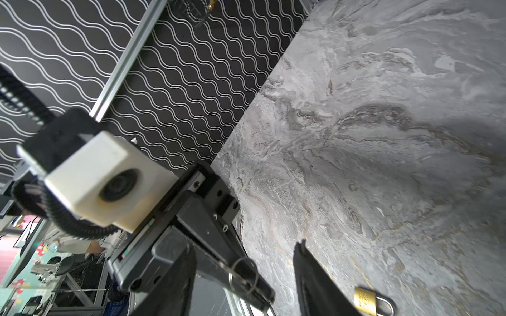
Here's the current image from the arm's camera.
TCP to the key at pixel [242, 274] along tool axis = 0.006 m.
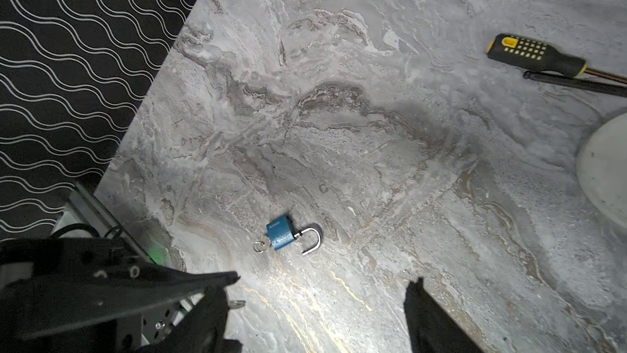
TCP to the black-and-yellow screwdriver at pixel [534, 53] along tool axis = 0.230 m.
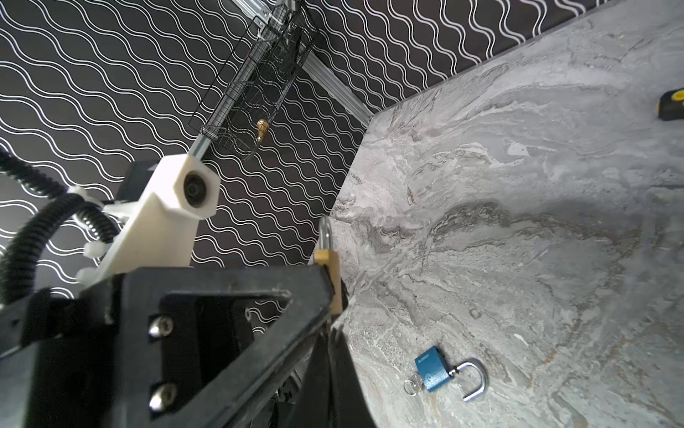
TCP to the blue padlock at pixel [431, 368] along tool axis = 0.121 m.
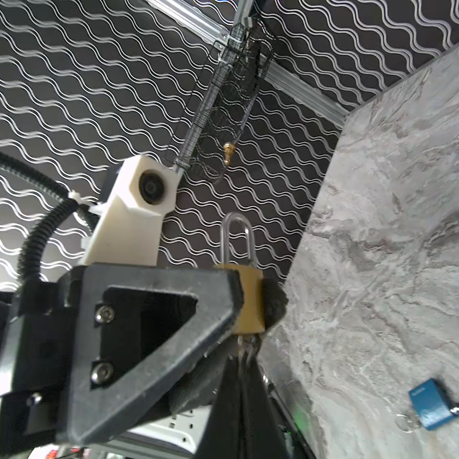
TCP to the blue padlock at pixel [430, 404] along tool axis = 0.102 m.
